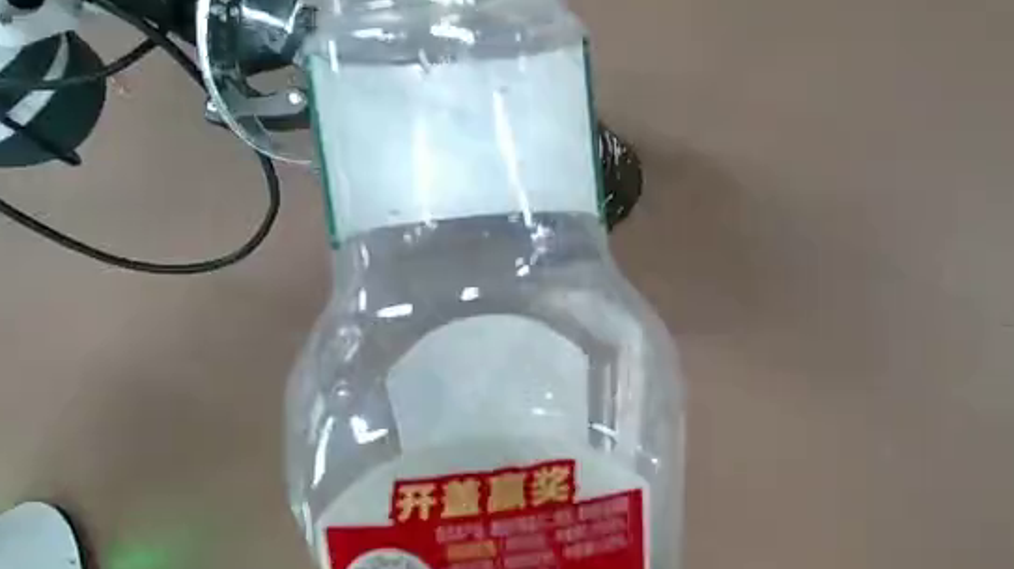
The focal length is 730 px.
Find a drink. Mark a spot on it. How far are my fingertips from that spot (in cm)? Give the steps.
Where the fingertips would meet: at (530, 566), depth ≈ 15.6 cm
Drink: at (475, 346), depth ≈ 10.3 cm
Ahead = object depth - fingertip depth = 10.3 - 15.6 = -5.3 cm
Right of the fingertips ≈ -0.5 cm
Down from the fingertips ≈ -5.0 cm
Straight-line distance = sqrt(ahead^2 + right^2 + down^2) = sqrt((-5.3)^2 + (-0.5)^2 + (-5.0)^2) = 7.3 cm
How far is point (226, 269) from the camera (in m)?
0.764
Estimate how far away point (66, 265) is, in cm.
84.5
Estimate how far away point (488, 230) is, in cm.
10.7
